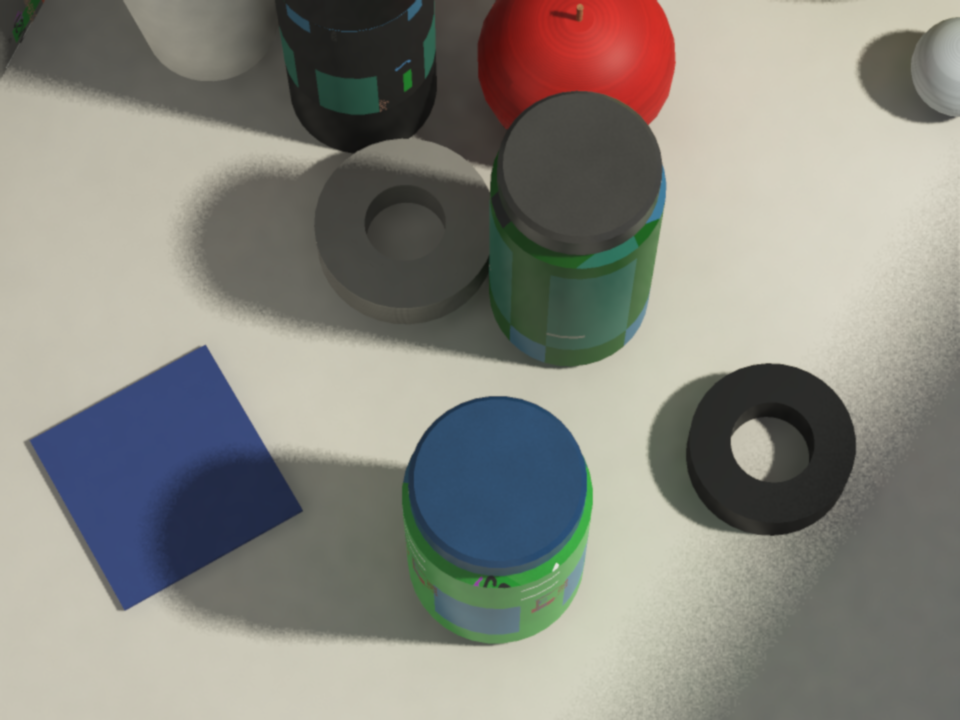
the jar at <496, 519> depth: 95.5 cm
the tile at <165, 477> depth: 107.3 cm
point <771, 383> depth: 106.9 cm
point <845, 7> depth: 114.0 cm
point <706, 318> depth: 109.7 cm
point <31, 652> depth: 105.5 cm
